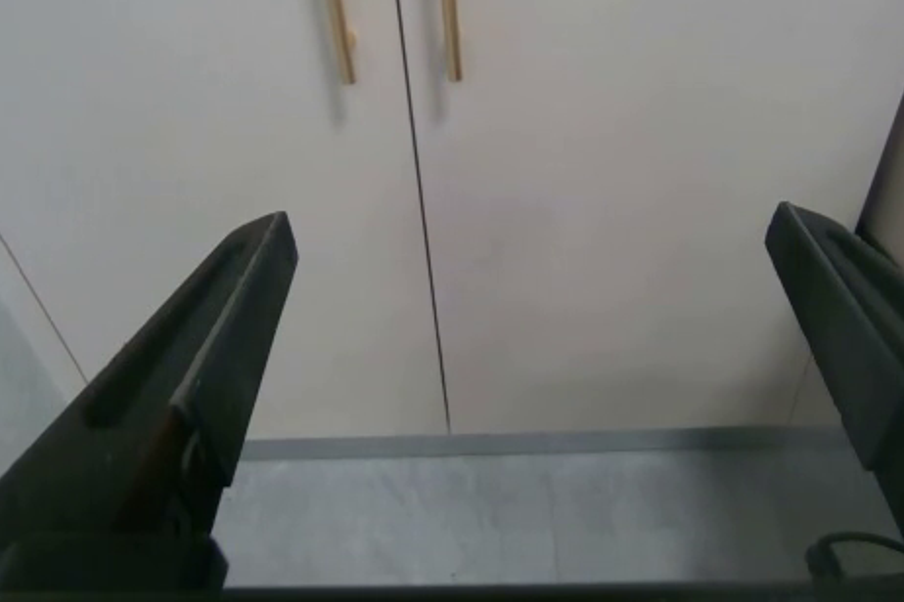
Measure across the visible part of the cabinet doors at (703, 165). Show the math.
True size ≈ 39.8 cm
Edge pixels: (421, 165), (875, 165)
Size in the image = 875 - 421 = 454 px
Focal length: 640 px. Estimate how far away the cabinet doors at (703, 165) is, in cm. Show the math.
Depth = focal length * true size / size in the image = 640 * 39.8 / 454 = 56.1 cm
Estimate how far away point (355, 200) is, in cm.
56.4
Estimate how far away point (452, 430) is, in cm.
77.2
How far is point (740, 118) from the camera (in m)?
0.524
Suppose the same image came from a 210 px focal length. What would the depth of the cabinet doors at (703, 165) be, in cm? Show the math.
Depth = focal length * true size / size in the image = 210 * 39.8 / 454 = 18.4 cm
